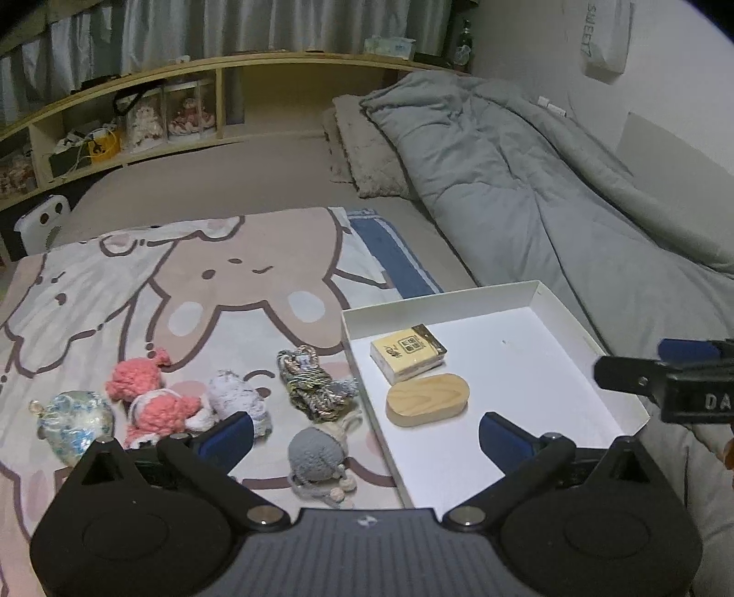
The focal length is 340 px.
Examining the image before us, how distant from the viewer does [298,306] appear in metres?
0.461

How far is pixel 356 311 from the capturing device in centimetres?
40.1

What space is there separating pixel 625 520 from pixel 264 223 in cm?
63.1

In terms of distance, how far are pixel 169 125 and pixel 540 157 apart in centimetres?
112.5

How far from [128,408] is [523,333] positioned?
20.57 inches

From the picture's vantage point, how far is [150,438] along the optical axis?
0.875ft

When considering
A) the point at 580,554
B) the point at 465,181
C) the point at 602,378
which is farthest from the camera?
the point at 465,181

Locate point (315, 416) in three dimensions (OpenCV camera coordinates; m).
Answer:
(-0.052, 0.083, 0.346)

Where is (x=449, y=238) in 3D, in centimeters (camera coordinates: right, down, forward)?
(16.1, -19.1, 63.8)

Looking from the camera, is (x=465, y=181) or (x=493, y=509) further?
(x=465, y=181)

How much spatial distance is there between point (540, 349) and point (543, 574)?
458 mm

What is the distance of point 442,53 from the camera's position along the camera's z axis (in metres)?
1.093

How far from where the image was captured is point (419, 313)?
43.5 cm

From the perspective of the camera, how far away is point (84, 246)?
47.9 cm

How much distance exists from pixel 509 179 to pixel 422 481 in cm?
60.7

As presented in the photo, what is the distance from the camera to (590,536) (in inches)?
1.79

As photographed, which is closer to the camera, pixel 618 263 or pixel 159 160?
pixel 618 263

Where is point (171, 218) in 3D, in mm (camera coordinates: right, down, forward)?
(-405, -246, 602)

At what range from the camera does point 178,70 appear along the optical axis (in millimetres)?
663

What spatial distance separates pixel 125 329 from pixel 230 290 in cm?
16.5

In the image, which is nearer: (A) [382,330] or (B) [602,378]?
(B) [602,378]

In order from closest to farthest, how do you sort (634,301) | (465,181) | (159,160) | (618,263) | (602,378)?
(602,378) < (634,301) < (618,263) < (465,181) < (159,160)

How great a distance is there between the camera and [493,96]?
735mm
